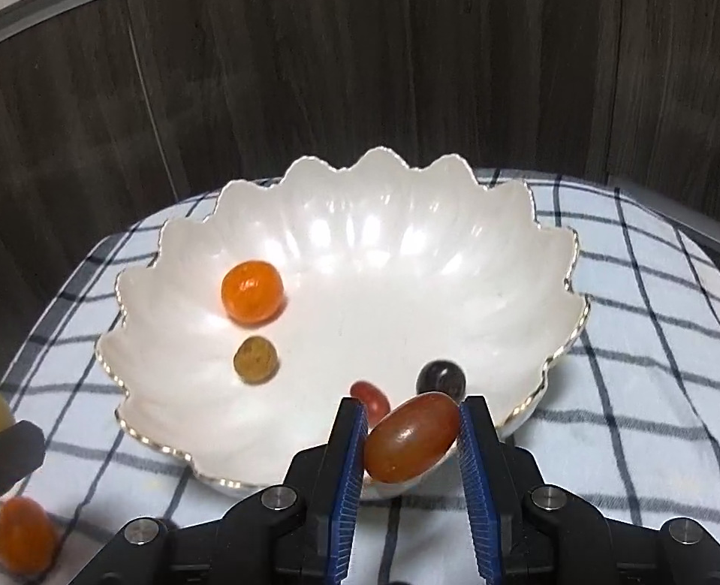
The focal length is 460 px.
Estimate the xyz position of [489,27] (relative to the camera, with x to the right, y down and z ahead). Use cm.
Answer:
(17.5, -37.9, 56.3)

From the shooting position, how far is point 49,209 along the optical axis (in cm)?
51.0

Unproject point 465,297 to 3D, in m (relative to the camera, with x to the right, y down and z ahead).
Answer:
(0.072, 0.003, 0.310)

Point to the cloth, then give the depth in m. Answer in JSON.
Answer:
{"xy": [667, 369], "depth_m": 0.236}

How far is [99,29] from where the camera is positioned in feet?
1.437

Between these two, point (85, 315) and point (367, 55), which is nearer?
point (85, 315)

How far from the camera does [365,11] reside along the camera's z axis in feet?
2.087

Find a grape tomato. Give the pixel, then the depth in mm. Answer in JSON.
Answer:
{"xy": [412, 435], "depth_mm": 109}

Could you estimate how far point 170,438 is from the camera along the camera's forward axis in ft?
0.668

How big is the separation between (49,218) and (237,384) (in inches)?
17.53

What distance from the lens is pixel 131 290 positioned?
279 millimetres

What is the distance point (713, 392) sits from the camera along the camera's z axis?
0.213m

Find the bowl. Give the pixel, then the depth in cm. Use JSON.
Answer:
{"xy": [329, 234], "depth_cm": 36.6}

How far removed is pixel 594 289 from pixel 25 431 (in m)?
0.348

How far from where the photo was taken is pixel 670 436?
0.661 feet

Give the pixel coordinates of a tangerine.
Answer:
(24, 533)

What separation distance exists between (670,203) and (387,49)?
0.504 metres

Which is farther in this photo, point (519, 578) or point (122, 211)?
point (122, 211)

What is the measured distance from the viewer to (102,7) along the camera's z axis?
0.424 meters

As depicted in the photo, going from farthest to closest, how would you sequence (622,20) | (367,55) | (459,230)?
(367,55)
(622,20)
(459,230)

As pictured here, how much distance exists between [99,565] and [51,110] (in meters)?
0.593
